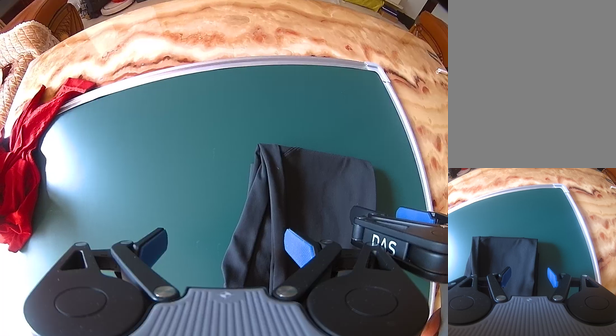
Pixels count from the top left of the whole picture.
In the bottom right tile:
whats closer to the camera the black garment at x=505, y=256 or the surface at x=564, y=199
the black garment at x=505, y=256
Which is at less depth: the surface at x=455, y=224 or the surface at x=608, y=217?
the surface at x=455, y=224
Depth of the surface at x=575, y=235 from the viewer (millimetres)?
about 231 mm
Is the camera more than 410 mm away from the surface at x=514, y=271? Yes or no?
no
